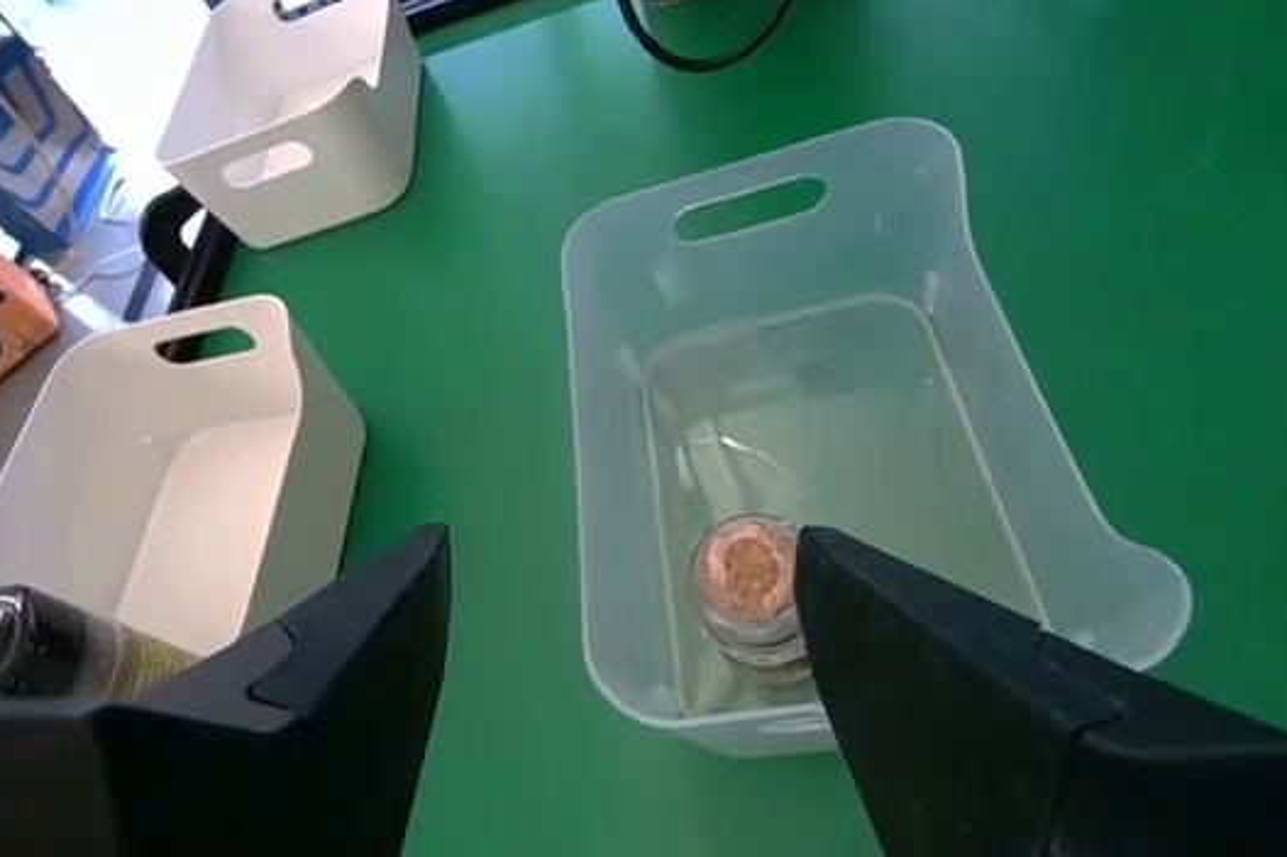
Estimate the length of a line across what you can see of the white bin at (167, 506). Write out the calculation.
Real size ≈ 15.8 cm
Edge pixels: (33, 414), (348, 510)
Apparent size = √((348 - 33)² + (510 - 414)²) = 329 px
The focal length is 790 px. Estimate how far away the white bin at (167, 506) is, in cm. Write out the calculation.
Distance = focal length × real size / apparent size = 790 × 15.8 / 329 = 37.9 cm
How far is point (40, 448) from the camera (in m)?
0.368
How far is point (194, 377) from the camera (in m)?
0.402
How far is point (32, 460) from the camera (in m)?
0.363
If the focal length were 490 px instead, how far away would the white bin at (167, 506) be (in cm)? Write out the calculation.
Distance = focal length × real size / apparent size = 490 × 15.8 / 329 = 23.5 cm
